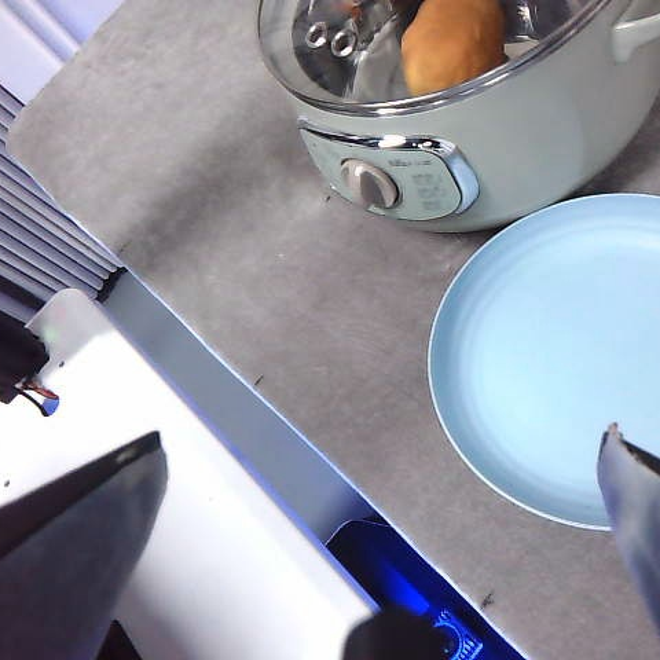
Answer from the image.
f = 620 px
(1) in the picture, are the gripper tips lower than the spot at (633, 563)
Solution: no
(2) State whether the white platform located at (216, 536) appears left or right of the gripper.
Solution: left
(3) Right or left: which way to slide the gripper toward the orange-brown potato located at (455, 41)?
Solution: right
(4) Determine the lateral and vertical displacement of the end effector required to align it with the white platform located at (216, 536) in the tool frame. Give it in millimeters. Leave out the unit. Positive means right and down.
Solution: (-113, 210)
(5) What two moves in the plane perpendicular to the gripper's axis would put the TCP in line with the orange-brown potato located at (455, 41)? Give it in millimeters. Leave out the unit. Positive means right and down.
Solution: (44, -98)
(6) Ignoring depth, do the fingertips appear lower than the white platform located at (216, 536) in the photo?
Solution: no
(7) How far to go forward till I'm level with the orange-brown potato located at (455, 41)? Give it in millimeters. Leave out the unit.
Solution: 305
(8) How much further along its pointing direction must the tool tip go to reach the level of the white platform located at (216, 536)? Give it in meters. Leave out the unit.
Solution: 0.224
